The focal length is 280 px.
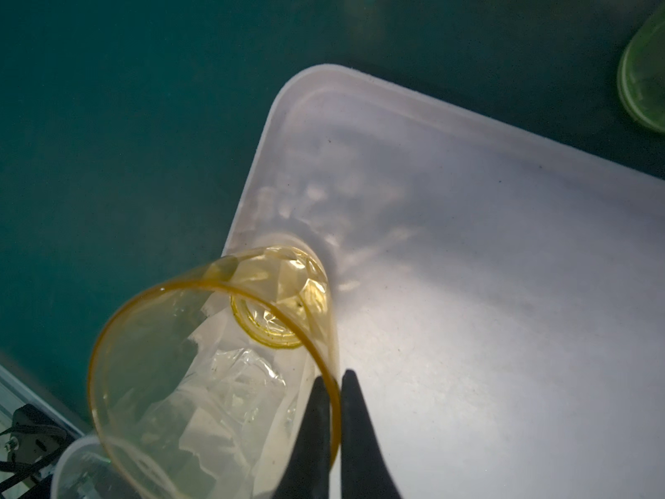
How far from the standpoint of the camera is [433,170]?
0.15 metres

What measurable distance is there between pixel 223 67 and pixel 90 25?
0.13 metres

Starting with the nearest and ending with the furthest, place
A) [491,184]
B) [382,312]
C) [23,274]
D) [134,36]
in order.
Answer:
[491,184], [382,312], [134,36], [23,274]

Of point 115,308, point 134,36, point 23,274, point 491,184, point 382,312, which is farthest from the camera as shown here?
point 23,274

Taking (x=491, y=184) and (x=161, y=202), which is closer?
(x=491, y=184)

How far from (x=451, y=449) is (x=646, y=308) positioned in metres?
0.12

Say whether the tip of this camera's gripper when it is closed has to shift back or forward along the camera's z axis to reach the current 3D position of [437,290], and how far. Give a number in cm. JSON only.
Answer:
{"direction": "forward", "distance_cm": 6.0}

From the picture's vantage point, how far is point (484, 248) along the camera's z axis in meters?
0.15

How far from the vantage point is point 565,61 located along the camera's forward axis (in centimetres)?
12.8

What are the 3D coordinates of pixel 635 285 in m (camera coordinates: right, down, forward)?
(0.139, 0.015, 0.133)

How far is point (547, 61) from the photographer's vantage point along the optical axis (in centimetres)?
13.0

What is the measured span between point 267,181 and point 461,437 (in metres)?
0.18

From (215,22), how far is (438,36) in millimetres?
141

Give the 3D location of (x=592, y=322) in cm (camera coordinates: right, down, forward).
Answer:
(12.5, 3.3, 14.0)

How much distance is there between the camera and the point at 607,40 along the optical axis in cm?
12.3

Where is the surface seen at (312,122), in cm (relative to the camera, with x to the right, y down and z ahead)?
(-1.2, -7.1, 16.1)

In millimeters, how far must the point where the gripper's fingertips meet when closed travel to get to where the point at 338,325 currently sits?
78

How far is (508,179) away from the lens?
0.458 ft

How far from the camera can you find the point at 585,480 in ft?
0.50

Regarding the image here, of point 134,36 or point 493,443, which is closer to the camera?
point 493,443

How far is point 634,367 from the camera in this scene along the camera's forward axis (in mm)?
138

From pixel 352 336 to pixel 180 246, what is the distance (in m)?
0.14

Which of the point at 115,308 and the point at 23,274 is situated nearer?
the point at 115,308

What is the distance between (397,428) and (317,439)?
12.8 centimetres

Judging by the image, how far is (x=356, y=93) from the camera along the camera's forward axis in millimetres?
151

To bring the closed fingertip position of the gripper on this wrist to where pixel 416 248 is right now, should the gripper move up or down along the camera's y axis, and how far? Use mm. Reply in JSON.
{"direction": "up", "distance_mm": 45}

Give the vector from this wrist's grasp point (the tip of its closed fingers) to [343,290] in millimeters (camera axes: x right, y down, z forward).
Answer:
(10, -21, 74)
